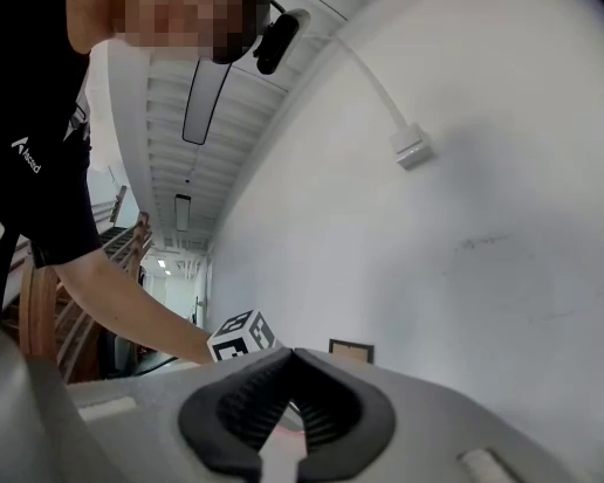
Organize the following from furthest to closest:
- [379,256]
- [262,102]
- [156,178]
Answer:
[156,178] → [262,102] → [379,256]

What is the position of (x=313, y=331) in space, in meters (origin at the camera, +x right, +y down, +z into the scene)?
(0.043, 0.332, 0.599)

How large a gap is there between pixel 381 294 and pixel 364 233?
0.181 meters

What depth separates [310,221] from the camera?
74.4 centimetres

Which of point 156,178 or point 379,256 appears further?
point 156,178

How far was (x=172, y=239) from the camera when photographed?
12.798ft

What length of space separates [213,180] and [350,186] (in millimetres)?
2375

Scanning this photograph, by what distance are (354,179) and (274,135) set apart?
1.109 metres

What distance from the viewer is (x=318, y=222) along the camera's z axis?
697mm

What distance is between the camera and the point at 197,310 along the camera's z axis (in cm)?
364.6

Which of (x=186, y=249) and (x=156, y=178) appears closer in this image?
(x=156, y=178)

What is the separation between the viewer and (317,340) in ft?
1.861

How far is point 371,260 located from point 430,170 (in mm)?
275

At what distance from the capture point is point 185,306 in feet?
14.399

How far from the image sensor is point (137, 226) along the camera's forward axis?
227.2 centimetres

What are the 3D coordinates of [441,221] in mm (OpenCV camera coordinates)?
(305, -50, 334)

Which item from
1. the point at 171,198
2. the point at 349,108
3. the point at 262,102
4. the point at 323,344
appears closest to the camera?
the point at 323,344

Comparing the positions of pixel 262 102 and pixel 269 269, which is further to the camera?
pixel 262 102

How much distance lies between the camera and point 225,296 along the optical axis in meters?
1.871

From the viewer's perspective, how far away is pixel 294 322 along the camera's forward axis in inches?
27.87

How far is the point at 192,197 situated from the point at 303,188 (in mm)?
2608

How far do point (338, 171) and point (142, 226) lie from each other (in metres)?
3.313

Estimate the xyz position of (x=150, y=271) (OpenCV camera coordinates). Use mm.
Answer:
(-4596, 813, 4262)
